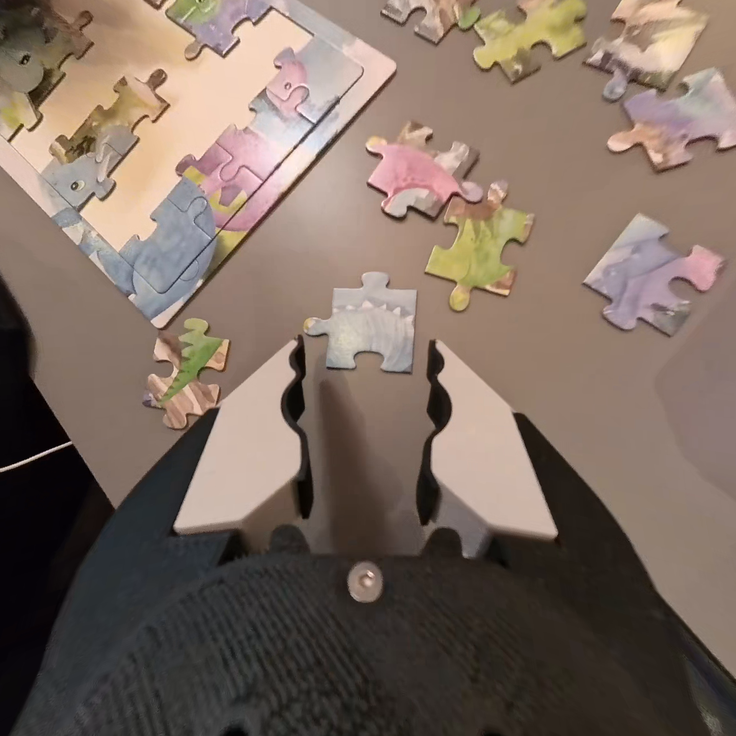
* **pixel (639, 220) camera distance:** 6 in.
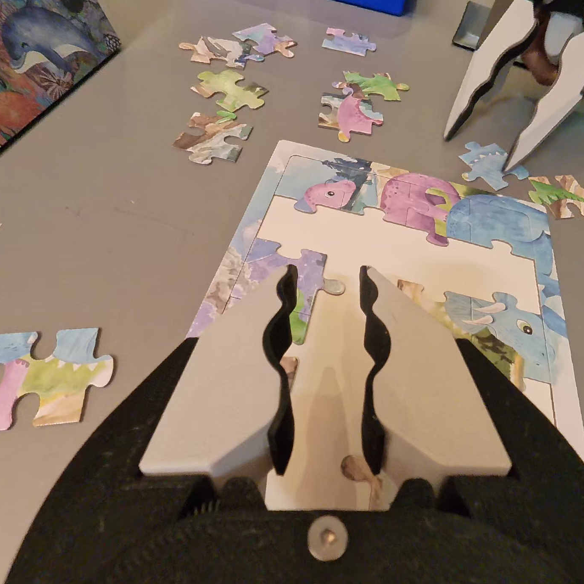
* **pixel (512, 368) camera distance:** 7 in.
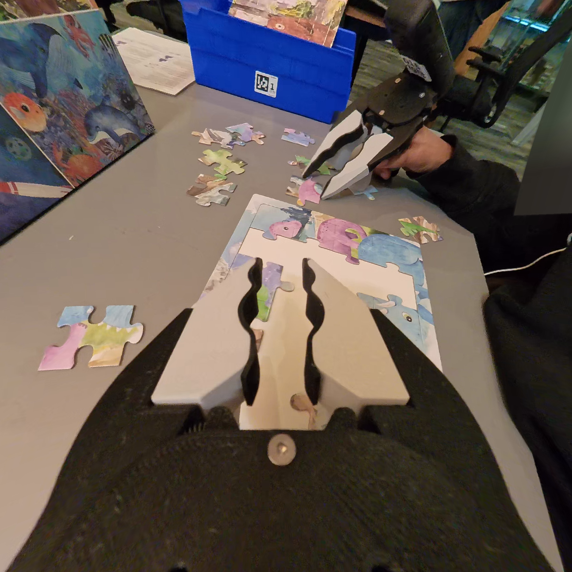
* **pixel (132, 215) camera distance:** 9 in.
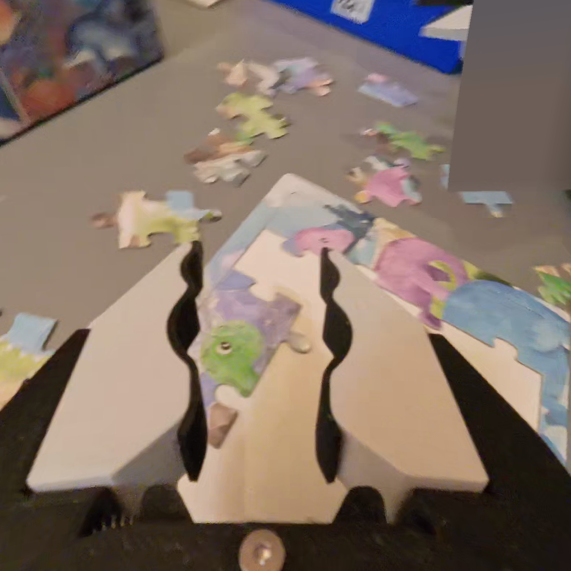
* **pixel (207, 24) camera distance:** 16 in.
